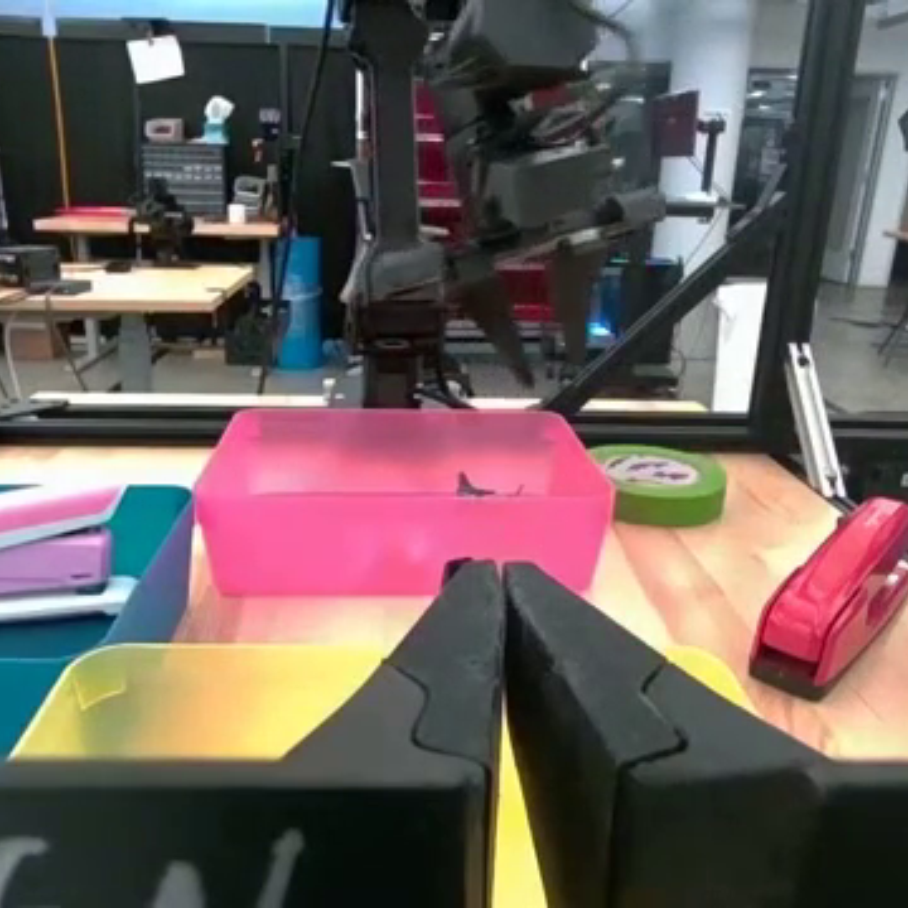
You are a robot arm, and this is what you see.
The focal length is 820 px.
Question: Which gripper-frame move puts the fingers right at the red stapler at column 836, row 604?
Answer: 0.195 meters to the right, then 0.154 meters down, then 0.268 meters forward

